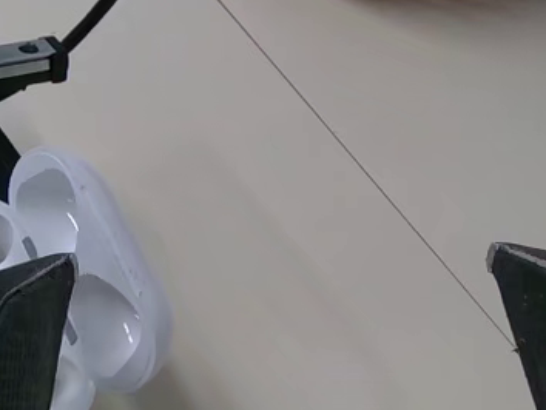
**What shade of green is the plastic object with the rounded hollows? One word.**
White

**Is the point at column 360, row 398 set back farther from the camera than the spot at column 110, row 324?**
Yes

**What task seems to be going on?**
The gripper seems to be reaching for or handling a white plastic object with rounded hollows.

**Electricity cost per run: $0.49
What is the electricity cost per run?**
$0.49 per run

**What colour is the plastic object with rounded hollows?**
The plastic object with rounded hollows is white.

